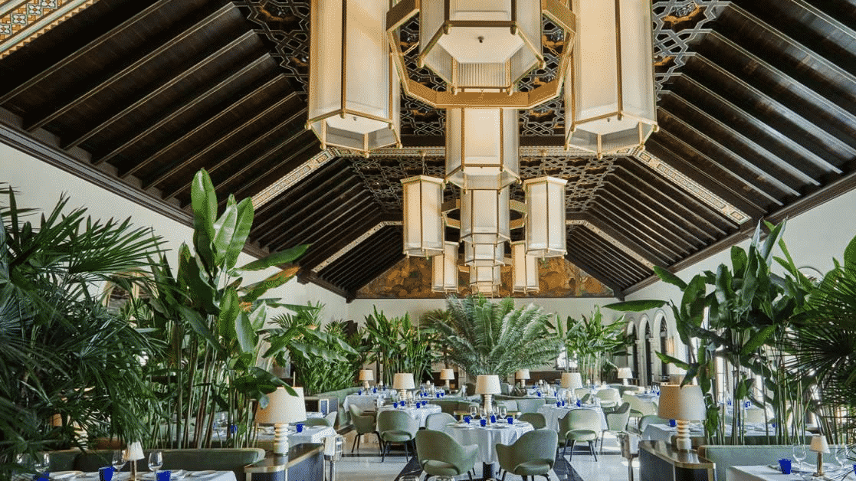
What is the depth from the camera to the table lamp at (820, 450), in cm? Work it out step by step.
Opposite edges: (814, 434), (823, 475)
True size across the view: about 27.4 cm
Apparent size = sqrt((823 - 814)^2 + (475 - 434)^2) = 42 px
Focal length: about 640 px
Depth = focal length * true size / apparent size = 640 * 27.4 / 42 = 417.5 cm
